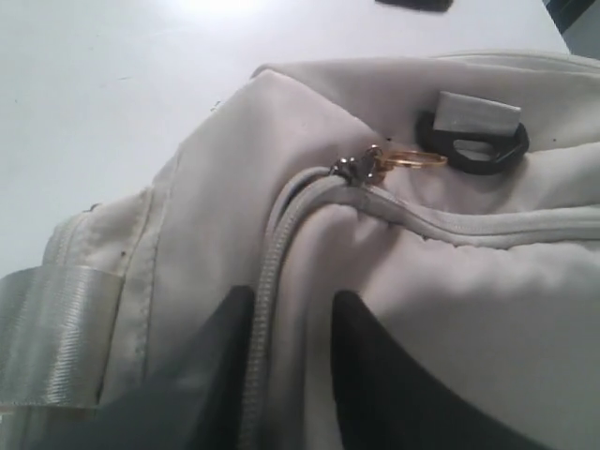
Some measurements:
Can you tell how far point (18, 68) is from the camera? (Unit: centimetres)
~30.8 cm.
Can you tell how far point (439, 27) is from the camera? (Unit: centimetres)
~45.0 cm.
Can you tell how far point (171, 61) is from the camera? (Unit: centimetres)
~34.4 cm.
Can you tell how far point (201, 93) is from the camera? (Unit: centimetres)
~33.7 cm.
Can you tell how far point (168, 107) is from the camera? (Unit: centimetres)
~32.5 cm.
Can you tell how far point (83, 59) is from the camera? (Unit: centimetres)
~32.5 cm.
